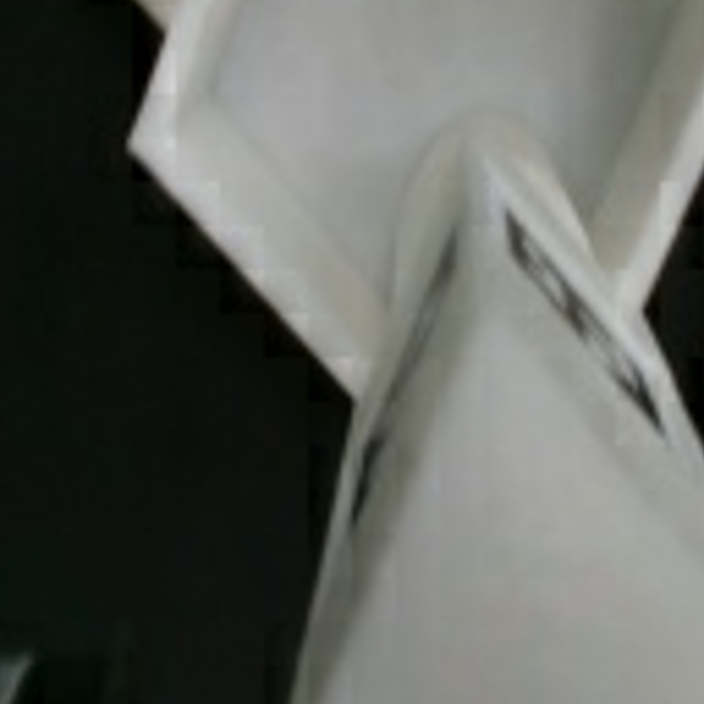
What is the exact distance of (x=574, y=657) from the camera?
0.226ft

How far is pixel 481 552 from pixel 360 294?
3.36 inches

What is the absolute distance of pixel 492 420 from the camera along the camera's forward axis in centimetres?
6.7

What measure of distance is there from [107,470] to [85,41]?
45mm

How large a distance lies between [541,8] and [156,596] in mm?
97

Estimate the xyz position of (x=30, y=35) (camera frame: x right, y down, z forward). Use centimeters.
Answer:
(-5.6, -3.1, 15.9)

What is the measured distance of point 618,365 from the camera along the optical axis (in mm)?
91

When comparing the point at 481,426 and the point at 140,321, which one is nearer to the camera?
the point at 481,426

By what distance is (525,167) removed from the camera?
0.137 m

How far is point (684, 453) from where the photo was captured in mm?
88

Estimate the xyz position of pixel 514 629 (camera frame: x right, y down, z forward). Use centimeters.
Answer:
(1.3, 1.2, 6.9)

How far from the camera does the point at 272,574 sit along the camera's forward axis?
0.173 m

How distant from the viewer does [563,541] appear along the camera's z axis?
0.068 m

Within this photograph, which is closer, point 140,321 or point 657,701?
point 657,701

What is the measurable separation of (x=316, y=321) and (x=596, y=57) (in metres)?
0.058

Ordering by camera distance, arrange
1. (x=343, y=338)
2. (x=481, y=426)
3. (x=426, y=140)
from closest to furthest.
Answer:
(x=481, y=426), (x=343, y=338), (x=426, y=140)

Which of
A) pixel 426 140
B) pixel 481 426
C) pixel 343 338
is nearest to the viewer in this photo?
pixel 481 426

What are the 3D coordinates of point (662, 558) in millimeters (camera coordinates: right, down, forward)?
(24, 9, 67)

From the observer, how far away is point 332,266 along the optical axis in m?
0.151

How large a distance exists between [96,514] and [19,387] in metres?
0.019

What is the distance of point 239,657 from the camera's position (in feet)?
0.578

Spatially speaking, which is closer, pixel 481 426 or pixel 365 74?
pixel 481 426

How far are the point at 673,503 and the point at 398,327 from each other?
5.6 cm
